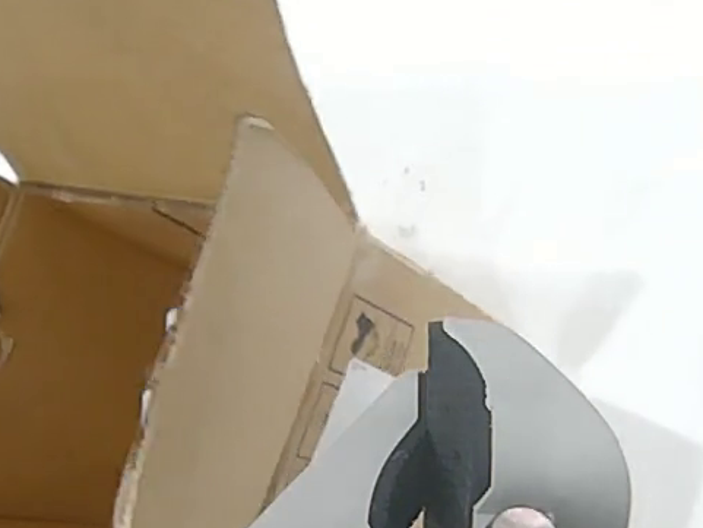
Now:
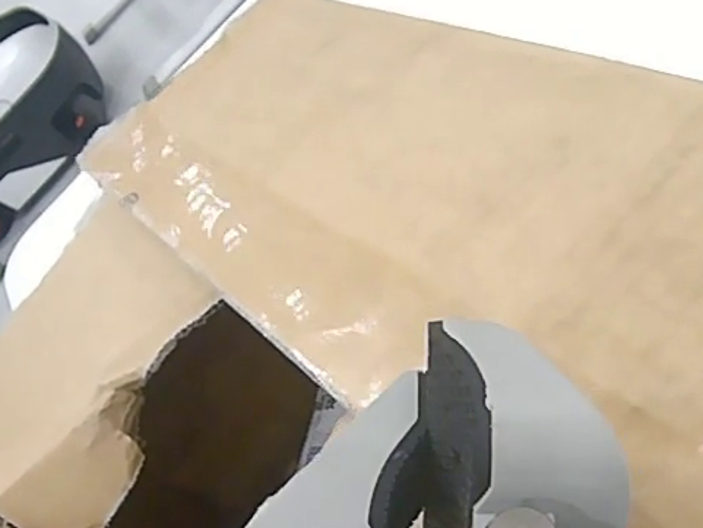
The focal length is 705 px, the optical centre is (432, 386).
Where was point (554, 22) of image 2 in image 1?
hidden
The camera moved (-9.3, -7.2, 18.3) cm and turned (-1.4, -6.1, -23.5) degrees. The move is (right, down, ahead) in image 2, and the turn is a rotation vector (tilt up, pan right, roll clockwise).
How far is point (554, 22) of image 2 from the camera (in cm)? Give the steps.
Match in image 1: hidden, so can't triangulate
Depth ≈ 45.2 cm
